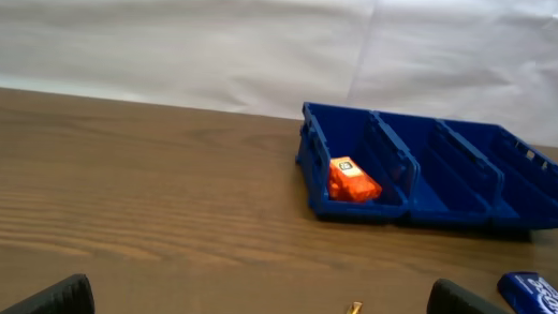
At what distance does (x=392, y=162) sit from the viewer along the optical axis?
41.5 centimetres

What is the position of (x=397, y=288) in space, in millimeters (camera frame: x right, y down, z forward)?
(111, 124, 329)

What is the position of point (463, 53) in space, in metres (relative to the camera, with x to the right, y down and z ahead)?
(0.304, -0.172, 0.606)

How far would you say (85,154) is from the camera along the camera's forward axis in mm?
428

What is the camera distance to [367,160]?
0.474 m

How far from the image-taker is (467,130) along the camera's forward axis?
52.7cm

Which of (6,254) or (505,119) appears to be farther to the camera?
(505,119)

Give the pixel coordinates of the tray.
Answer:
[455, 209]

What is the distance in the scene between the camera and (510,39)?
0.603 meters

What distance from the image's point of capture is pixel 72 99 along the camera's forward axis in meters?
0.556

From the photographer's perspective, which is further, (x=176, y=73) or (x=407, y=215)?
(x=176, y=73)

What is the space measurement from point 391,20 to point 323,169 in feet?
1.054

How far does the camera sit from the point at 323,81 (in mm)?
602

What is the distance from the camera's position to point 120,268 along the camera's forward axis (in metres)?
0.289

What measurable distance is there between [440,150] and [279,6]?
1.027 ft

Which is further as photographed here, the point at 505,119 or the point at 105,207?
the point at 505,119

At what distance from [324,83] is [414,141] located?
178 mm

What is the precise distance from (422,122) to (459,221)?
16.1 centimetres
